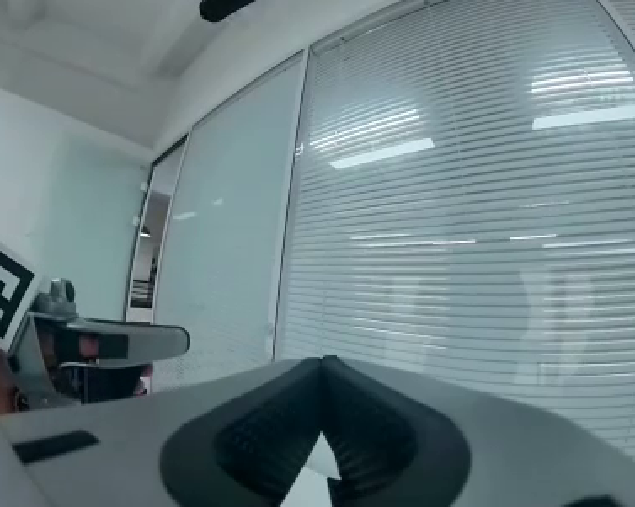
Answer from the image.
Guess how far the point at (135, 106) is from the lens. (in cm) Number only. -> 198.0
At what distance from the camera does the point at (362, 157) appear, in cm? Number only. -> 70.3
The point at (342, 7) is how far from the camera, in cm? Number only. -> 86.7
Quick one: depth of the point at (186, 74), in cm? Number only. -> 203.8
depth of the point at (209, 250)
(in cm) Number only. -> 110.8
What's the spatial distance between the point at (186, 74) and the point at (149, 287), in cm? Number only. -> 211.1
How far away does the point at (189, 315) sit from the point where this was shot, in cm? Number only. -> 113.4
